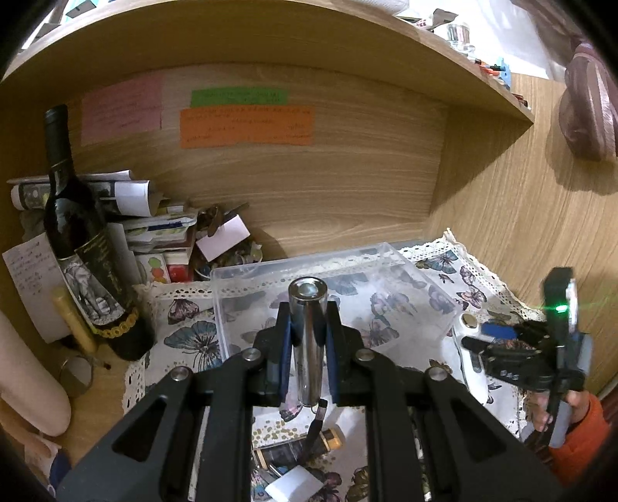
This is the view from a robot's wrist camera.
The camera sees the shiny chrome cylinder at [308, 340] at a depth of 101 mm.
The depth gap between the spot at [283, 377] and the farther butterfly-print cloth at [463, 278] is 337 mm.
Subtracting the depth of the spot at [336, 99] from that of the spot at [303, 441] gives -164 mm.
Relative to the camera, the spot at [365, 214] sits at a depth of 467 mm.
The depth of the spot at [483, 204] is 372 mm.
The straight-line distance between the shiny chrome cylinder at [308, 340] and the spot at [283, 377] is 33 mm.
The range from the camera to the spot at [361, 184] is 429 mm.
